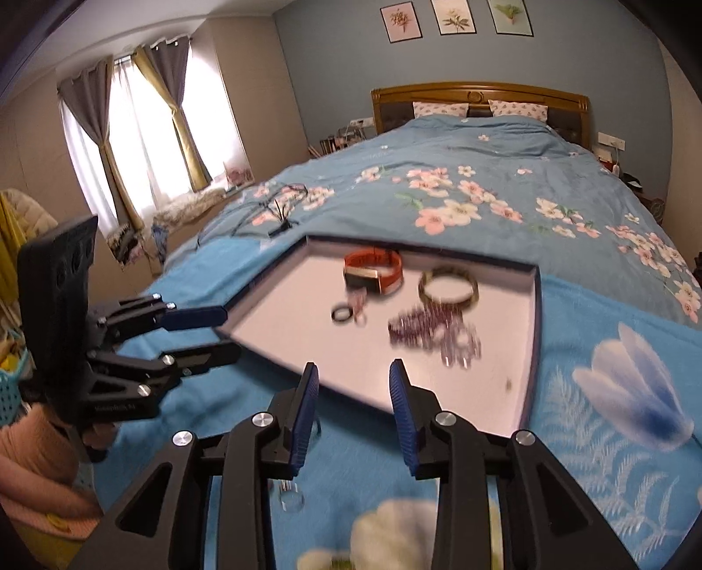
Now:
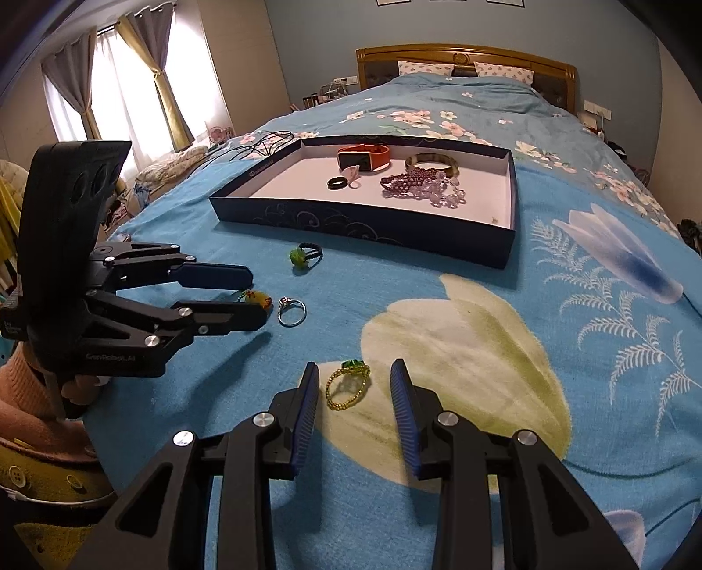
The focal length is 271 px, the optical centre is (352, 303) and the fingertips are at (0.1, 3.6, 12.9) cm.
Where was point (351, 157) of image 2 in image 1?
[357, 280]
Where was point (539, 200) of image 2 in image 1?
[564, 336]
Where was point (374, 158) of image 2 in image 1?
[383, 282]
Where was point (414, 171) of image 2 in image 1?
[427, 307]
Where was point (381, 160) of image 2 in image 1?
[392, 280]
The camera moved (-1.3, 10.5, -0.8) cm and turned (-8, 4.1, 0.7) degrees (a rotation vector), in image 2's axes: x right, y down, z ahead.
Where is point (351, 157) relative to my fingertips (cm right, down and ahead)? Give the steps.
In image 1: (357, 280)
Lens distortion: too large to triangulate
Depth by eye ≈ 28.1 cm
Right of the camera ≈ -0.2 cm
Down from the camera ≈ -17.0 cm
From the fingertips = (right, down, depth) − fingertips = (-0.2, -17.0, 28.1) − (0.1, 3.6, 12.9) = (-0.3, -20.6, 15.2) cm
Is that point where the fingertips would close? no
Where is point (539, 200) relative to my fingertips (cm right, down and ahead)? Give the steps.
In image 1: (564, 336)
Lens distortion: too large to triangulate
Depth by eye ≈ 20.8 cm
Right of the camera ≈ 18.8 cm
Down from the camera ≈ -10.4 cm
From the fingertips = (right, down, depth) − fingertips = (18.8, -10.4, 20.8) − (0.1, 3.6, 12.9) = (18.7, -14.0, 7.9) cm
Is that point where the fingertips would close? no
